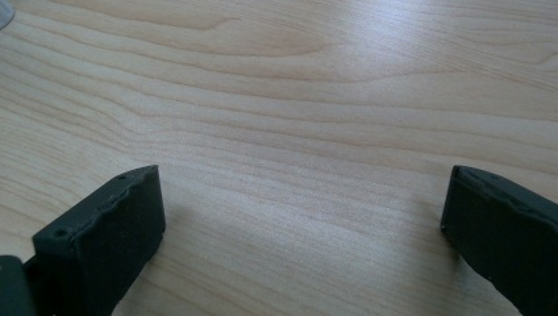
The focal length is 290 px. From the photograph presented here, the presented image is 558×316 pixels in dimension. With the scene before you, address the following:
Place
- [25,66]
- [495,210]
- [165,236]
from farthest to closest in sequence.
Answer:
1. [25,66]
2. [165,236]
3. [495,210]

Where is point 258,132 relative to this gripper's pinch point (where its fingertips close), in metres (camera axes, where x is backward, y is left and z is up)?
(0.000, 0.017, 0.017)

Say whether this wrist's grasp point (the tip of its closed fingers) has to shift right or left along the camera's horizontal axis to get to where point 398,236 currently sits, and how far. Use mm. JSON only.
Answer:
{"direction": "right", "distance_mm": 31}

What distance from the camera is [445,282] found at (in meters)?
0.09

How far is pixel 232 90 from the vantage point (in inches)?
4.81

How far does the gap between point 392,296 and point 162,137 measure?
0.322 ft

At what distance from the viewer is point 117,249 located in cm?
6.4

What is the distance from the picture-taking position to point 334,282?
8.9cm

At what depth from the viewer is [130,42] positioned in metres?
0.14

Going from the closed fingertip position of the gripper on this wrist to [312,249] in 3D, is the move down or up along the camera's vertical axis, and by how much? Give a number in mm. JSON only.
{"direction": "down", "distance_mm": 23}

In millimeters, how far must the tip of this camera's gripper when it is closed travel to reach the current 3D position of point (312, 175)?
9

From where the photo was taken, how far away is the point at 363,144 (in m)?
0.11

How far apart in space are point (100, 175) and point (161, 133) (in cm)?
2.6

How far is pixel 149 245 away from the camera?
0.253 ft

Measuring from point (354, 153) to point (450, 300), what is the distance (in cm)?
5.6

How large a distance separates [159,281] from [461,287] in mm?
94

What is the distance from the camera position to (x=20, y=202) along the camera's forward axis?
3.95 inches

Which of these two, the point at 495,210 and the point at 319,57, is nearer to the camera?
the point at 495,210

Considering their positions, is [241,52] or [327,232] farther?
[241,52]

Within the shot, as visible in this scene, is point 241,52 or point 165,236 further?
point 241,52

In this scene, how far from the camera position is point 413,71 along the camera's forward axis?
0.13 metres

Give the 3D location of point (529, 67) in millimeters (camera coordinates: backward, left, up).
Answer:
(-128, -113, 41)

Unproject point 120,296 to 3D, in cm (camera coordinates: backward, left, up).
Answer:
(-6.6, 3.7, -3.2)

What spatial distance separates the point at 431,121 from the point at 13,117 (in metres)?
0.17

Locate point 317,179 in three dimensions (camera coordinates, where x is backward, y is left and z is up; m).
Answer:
(-0.104, -0.014, -0.008)

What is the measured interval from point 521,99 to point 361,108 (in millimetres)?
69

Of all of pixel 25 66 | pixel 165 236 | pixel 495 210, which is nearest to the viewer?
pixel 495 210
